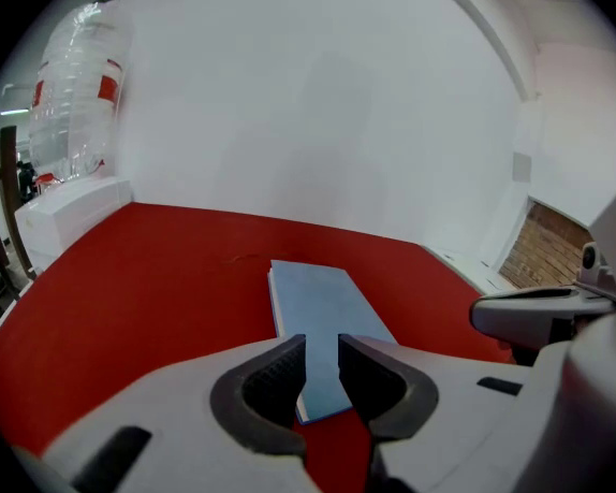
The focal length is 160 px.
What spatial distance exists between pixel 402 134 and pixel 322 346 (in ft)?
2.09

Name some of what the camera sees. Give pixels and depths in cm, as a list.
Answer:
- notebook [316,304]: 20.4 cm

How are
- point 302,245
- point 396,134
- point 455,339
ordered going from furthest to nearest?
point 396,134
point 302,245
point 455,339

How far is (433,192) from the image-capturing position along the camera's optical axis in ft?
1.84

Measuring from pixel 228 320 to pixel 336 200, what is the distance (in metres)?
0.45

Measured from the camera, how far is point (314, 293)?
223 mm

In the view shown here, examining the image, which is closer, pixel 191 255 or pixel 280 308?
pixel 280 308

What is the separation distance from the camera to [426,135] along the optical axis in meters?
0.44

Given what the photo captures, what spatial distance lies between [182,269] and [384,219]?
623mm

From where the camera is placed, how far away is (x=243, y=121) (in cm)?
35.4

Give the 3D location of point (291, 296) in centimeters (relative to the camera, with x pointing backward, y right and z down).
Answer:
(-20.5, -2.2, 6.6)

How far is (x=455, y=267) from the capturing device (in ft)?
1.78

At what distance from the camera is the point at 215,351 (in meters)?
0.13

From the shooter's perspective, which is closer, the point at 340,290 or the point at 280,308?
the point at 280,308

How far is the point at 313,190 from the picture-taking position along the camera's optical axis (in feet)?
1.58

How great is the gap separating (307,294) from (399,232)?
57.8 cm

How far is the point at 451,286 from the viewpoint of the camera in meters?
0.39

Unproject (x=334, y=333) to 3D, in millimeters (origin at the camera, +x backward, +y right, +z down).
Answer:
(-168, 29, 100)
